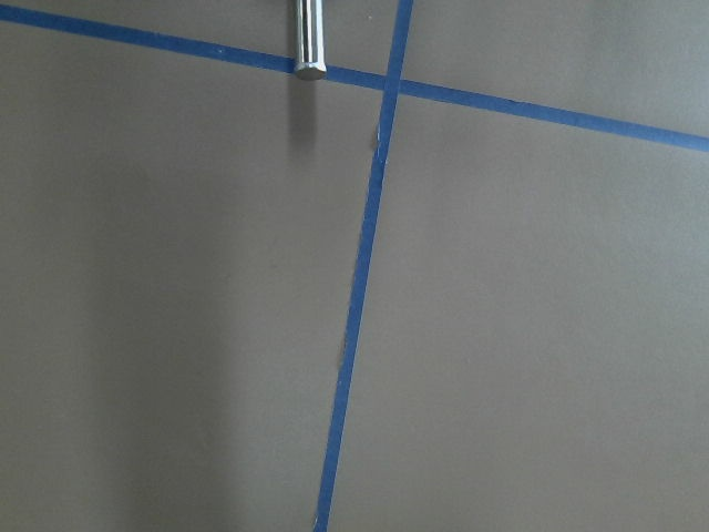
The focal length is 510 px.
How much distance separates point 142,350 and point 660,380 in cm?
38.9

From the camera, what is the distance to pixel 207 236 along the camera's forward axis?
13.87 inches

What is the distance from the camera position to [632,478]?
1.321 ft

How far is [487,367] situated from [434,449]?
2.88 inches

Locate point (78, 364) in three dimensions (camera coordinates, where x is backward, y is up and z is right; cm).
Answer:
(-35.0, -6.8, -19.0)

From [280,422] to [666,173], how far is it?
341 mm

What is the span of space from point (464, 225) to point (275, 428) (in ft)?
0.66

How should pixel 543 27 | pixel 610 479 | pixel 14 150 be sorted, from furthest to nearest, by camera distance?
pixel 610 479 → pixel 543 27 → pixel 14 150

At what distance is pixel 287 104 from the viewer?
0.35 meters

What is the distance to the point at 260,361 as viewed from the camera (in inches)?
14.31

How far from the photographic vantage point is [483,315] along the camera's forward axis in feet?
1.24

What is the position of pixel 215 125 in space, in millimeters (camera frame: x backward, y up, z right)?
(-347, 94, -95)

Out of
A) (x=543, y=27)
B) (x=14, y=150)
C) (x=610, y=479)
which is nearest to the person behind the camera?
(x=14, y=150)

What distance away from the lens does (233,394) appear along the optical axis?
1.192 feet

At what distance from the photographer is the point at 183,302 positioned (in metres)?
0.35

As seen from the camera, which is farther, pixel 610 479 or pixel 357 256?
pixel 610 479

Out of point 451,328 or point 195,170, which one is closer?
point 195,170

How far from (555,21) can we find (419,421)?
30.6cm

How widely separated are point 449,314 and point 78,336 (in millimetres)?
259

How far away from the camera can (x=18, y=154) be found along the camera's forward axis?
335 millimetres

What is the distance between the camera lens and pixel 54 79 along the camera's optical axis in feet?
1.09

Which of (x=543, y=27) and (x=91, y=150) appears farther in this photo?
(x=543, y=27)

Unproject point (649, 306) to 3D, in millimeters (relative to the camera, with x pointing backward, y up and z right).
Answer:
(-392, -32, 225)
